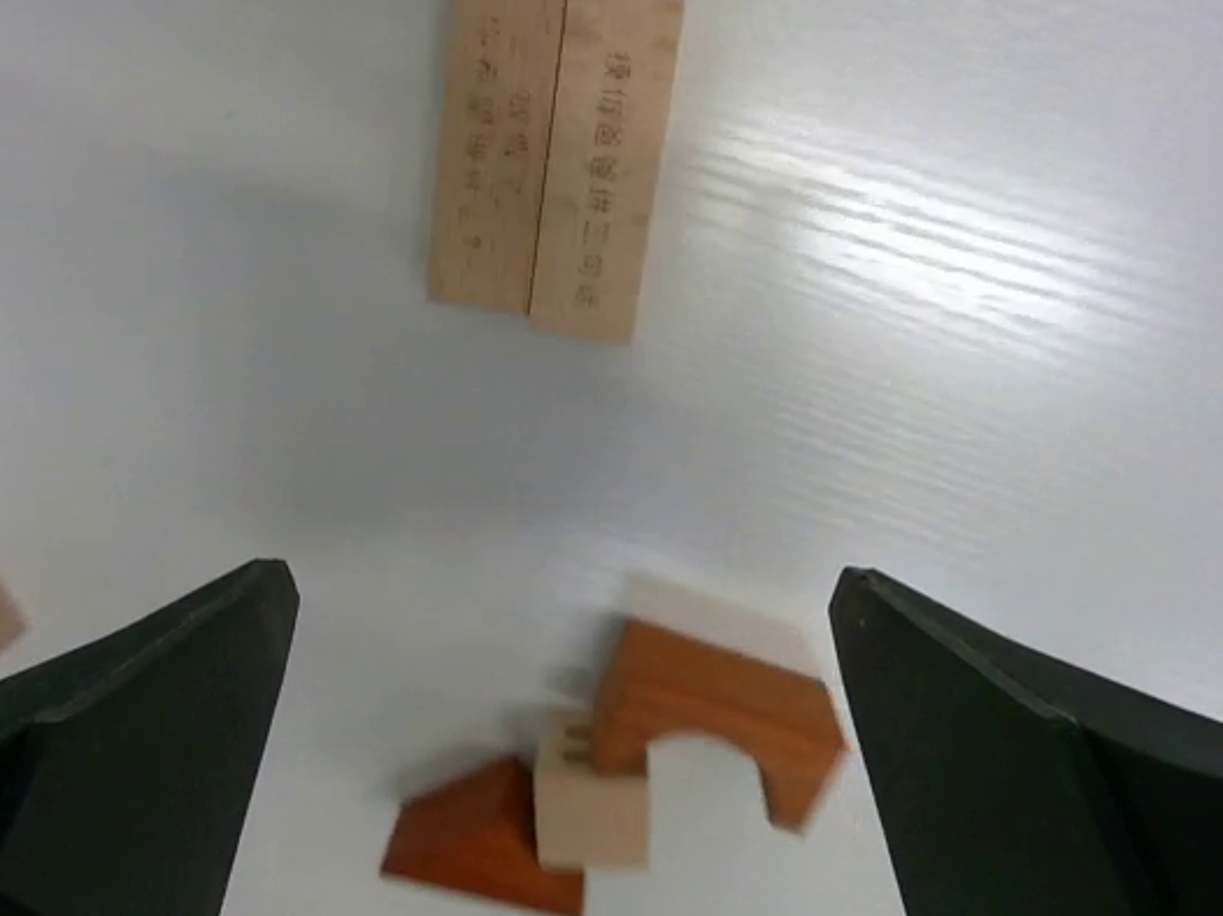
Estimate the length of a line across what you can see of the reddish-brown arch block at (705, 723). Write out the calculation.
True size ≈ 6.0 cm
Edges: (600, 689), (832, 765)
Size in pixels = √((832 - 600)² + (765 - 689)²) = 244 px
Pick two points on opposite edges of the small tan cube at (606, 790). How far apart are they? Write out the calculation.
True size ≈ 2.9 cm
Edges: (535, 790), (647, 790)
Size in pixels = 647 - 535 = 112 px
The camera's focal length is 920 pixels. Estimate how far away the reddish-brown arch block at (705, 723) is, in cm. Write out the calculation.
Distance from the camera = focal length · true size / size in pixels = 920 · 6.0 / 244 = 22.6 cm
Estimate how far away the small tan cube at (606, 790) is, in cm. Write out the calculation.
Distance from the camera = focal length · true size / size in pixels = 920 · 2.9 / 112 = 23.8 cm
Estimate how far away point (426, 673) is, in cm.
25.5
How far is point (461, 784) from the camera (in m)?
0.26
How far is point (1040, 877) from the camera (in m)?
0.08
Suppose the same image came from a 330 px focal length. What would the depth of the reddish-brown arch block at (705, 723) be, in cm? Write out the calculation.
Distance from the camera = focal length · true size / size in pixels = 330 · 6.0 / 244 = 8.1 cm
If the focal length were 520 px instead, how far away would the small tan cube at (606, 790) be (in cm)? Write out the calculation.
Distance from the camera = focal length · true size / size in pixels = 520 · 2.9 / 112 = 13.5 cm
